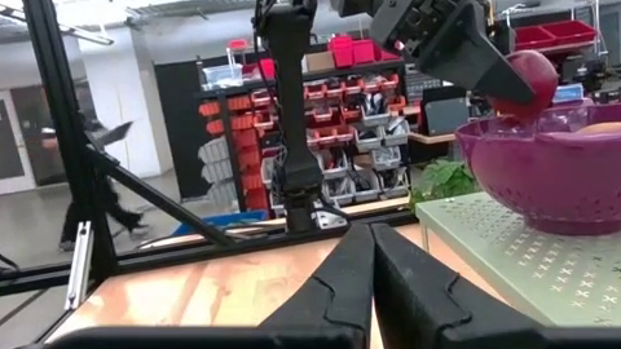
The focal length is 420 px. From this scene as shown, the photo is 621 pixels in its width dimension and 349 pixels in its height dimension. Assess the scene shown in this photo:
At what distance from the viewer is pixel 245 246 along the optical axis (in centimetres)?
77.5

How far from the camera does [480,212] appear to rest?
1.086 ft

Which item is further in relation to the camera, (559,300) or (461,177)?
(461,177)

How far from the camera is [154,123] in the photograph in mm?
5038

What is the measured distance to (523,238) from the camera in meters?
0.268

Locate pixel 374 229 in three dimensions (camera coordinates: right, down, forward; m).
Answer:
(0.016, 0.013, 0.102)

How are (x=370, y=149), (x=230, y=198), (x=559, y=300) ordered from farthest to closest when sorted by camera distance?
(x=230, y=198) > (x=370, y=149) > (x=559, y=300)

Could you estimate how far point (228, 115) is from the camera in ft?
9.161

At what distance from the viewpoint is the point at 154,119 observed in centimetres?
503.3

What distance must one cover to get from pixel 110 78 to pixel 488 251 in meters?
5.389

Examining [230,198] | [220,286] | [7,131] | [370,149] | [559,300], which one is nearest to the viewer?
[559,300]

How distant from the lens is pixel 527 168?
23.4cm

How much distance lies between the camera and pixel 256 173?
2822 mm

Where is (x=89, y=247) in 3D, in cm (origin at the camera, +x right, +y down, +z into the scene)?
(-37.8, 12.5, 73.2)

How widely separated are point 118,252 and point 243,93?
2.115 metres

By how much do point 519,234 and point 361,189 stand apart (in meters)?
2.241

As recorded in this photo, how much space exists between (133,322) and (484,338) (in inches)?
24.34

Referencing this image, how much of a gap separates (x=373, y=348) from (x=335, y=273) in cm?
39.2

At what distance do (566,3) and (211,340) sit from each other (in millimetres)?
6076

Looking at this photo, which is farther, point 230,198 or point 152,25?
point 152,25

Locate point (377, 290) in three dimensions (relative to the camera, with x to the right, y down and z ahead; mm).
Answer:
(14, 24, 88)

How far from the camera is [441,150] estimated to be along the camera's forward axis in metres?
2.558

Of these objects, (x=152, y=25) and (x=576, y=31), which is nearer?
(x=576, y=31)
